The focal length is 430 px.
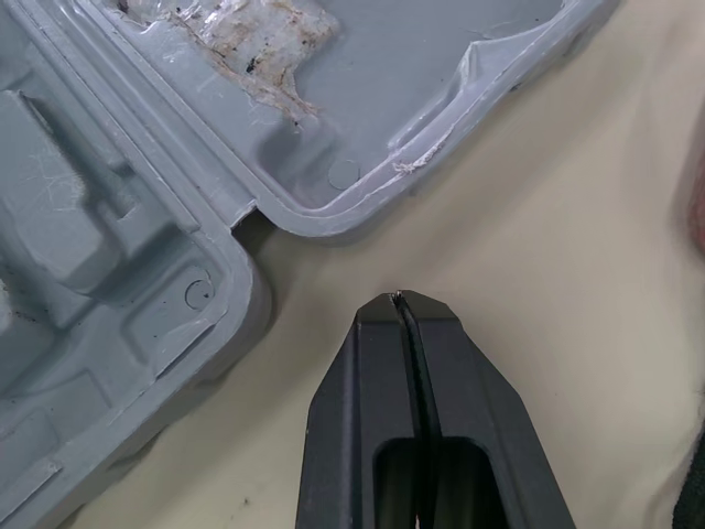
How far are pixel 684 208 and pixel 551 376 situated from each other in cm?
5.0

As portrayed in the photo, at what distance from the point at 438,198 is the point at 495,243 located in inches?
0.68

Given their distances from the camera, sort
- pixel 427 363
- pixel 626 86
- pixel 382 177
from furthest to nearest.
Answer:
pixel 626 86, pixel 382 177, pixel 427 363

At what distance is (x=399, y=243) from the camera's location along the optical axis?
0.10m

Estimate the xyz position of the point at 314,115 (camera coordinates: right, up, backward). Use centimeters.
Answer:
(-1.1, 4.1, -11.8)

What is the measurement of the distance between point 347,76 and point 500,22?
0.04 meters

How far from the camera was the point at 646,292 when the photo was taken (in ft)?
0.31

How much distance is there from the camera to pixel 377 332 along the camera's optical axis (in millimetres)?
75

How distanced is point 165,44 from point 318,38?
0.138 feet

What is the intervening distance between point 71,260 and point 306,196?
59 millimetres

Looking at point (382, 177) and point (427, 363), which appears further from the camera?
point (382, 177)

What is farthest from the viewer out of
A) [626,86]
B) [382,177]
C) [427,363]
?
[626,86]

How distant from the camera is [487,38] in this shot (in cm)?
11.7

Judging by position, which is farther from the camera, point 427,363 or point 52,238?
point 52,238

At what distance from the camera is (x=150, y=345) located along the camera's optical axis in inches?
4.04

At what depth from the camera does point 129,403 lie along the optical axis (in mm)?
84

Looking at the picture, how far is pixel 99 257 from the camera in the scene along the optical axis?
0.345 feet

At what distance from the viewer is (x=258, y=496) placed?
9.5 cm

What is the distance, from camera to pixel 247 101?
0.10m

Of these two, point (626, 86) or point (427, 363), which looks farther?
point (626, 86)

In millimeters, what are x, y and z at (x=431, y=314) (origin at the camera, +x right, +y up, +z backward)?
(14, -9, -81)

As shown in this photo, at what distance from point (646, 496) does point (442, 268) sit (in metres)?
0.06

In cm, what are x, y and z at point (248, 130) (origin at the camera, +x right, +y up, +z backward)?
(-2.5, 3.1, -10.2)
